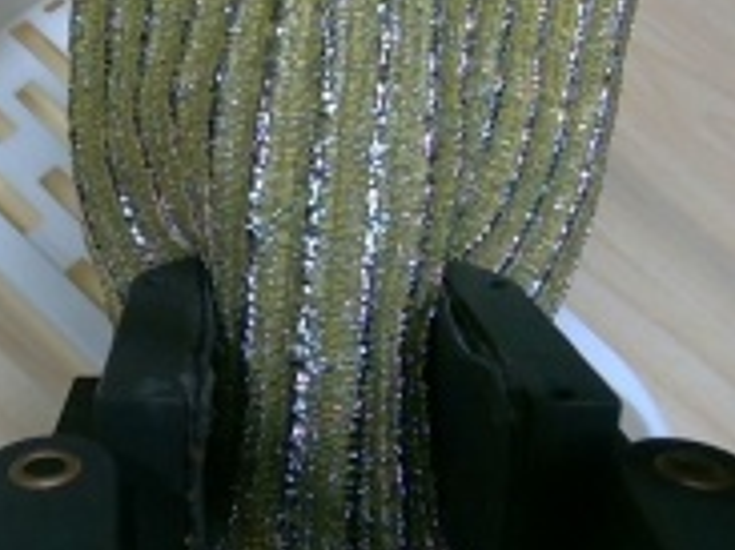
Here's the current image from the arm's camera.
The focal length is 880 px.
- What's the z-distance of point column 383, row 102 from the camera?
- The camera is 91 mm from point column 383, row 102.
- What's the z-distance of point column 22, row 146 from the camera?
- The camera is 148 mm from point column 22, row 146.
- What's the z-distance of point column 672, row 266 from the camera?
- The camera is 212 mm from point column 672, row 266.
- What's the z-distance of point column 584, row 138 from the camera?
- The camera is 110 mm from point column 584, row 138.
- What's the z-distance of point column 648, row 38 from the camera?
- The camera is 239 mm from point column 648, row 38.
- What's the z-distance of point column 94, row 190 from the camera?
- The camera is 102 mm from point column 94, row 190.
